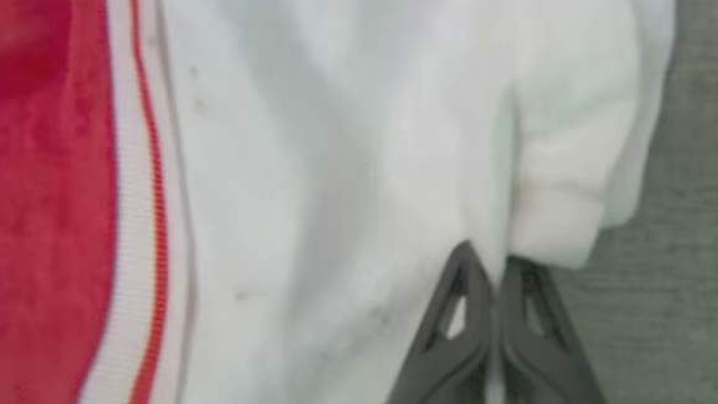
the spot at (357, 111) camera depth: 10.6 centimetres
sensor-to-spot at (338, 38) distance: 10.4 centimetres
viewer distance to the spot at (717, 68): 9.0 centimetres
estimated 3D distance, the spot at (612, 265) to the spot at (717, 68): 3.6 centimetres
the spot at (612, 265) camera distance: 9.8 centimetres
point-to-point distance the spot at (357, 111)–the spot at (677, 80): 5.3 centimetres
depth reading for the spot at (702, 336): 9.4 centimetres
